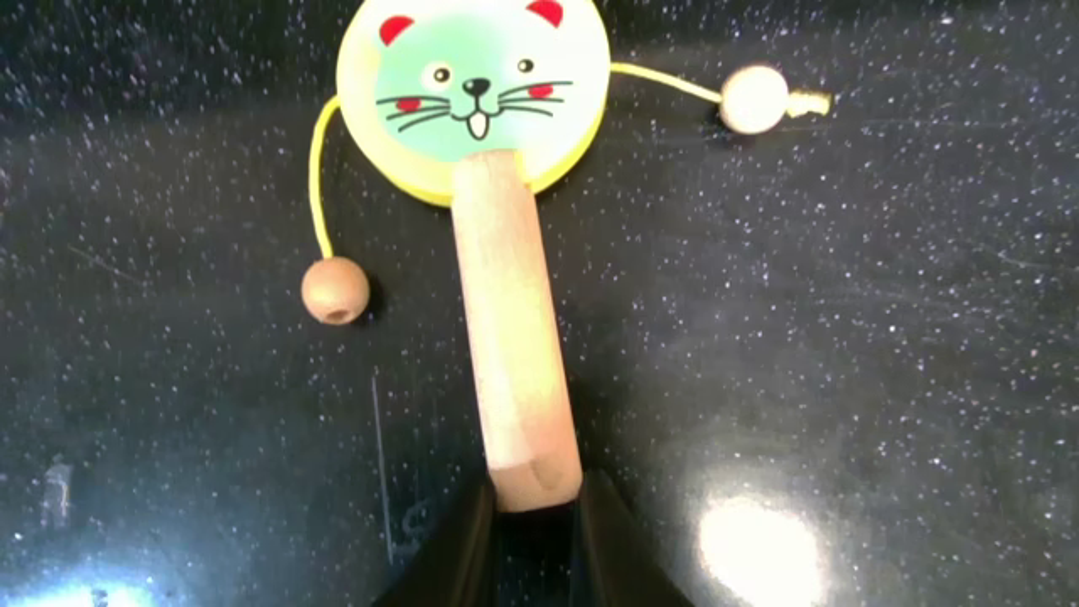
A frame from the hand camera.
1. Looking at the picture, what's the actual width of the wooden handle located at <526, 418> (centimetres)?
I'd estimate 1.5 cm.
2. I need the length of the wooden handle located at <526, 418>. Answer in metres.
It's 0.058 m long.
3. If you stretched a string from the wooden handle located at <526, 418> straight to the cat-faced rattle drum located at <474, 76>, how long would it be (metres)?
0.058 m
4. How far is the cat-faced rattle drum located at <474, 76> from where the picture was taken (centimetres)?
9.3 cm, roughly.
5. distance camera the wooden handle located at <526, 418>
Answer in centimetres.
It's roughly 8.9 cm from the lens.
